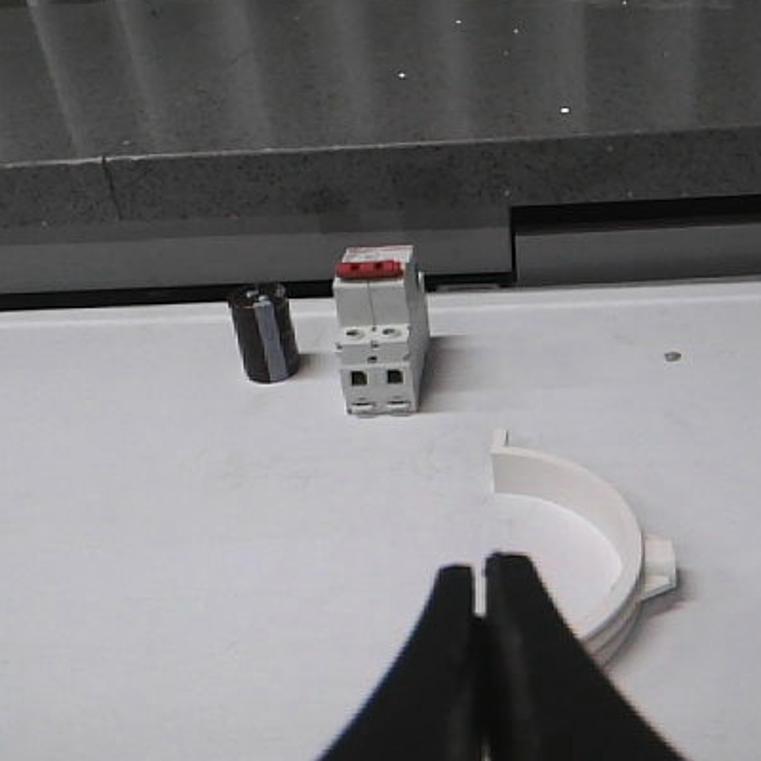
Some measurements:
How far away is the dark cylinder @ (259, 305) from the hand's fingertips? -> 38.9 cm
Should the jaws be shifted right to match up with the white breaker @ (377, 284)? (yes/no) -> no
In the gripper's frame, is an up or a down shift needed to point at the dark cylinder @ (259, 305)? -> down
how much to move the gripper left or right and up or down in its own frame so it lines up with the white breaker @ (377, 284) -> left by 5.2 cm, down by 4.4 cm
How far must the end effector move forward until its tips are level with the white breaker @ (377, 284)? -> 33.5 cm
